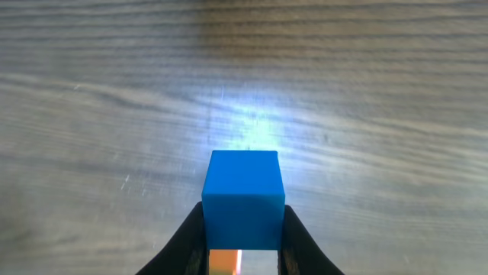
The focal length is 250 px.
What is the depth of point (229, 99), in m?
0.200
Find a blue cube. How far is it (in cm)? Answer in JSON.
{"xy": [242, 194], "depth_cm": 7.6}
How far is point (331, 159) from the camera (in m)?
0.215
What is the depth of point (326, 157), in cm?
21.5
